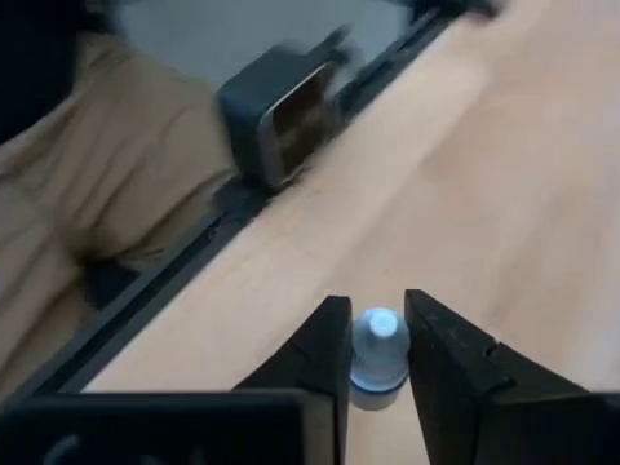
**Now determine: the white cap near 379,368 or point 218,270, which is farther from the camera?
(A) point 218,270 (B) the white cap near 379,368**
A

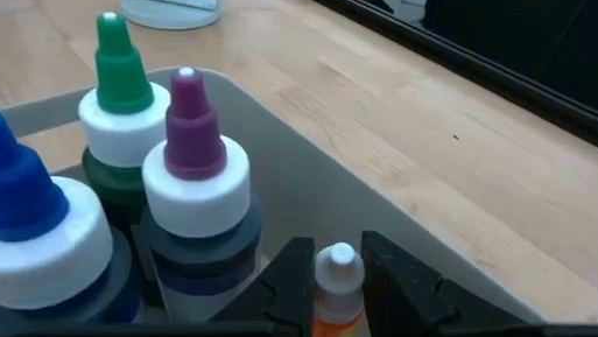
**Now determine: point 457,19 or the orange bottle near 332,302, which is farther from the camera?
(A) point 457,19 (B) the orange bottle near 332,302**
A

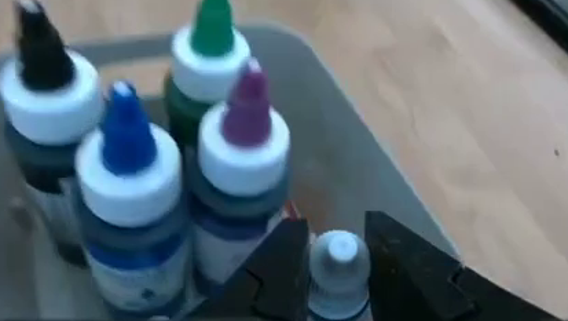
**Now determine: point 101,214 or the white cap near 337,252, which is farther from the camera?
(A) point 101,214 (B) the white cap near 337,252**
A

